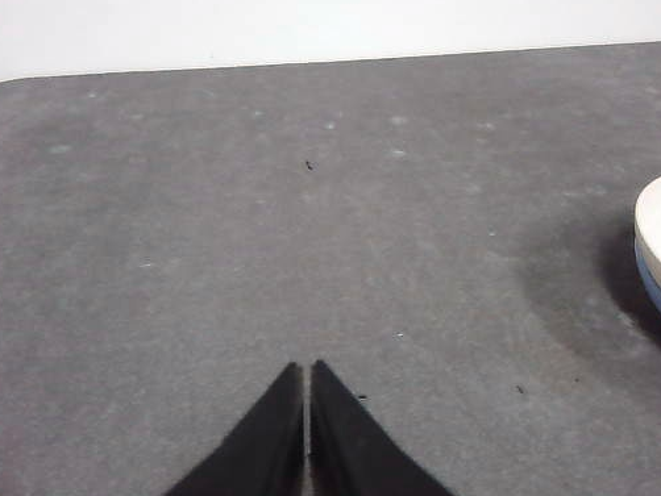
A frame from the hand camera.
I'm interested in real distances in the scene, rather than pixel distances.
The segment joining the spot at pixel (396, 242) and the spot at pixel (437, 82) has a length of 314 mm.
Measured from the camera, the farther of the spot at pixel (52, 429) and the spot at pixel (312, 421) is the spot at pixel (52, 429).
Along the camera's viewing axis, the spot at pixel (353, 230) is 396 mm out.
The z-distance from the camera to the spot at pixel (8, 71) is 653 mm.
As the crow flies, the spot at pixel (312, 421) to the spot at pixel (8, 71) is 686 mm.
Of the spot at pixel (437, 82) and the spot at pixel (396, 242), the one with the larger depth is the spot at pixel (437, 82).
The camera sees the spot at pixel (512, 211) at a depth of 416 mm.
